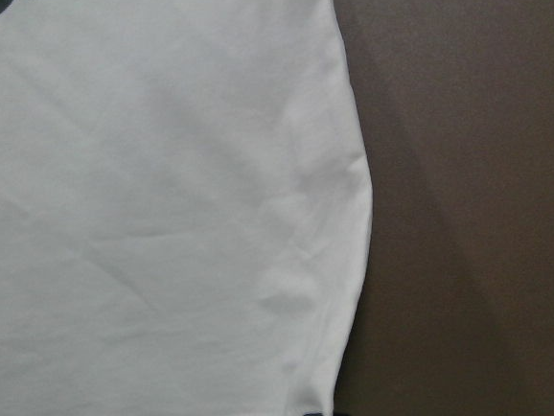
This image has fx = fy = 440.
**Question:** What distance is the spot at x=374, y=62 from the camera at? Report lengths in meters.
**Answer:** about 0.211m

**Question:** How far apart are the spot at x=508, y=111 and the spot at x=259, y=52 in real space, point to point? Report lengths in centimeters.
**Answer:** about 12.2cm

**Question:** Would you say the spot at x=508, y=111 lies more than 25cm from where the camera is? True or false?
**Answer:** false

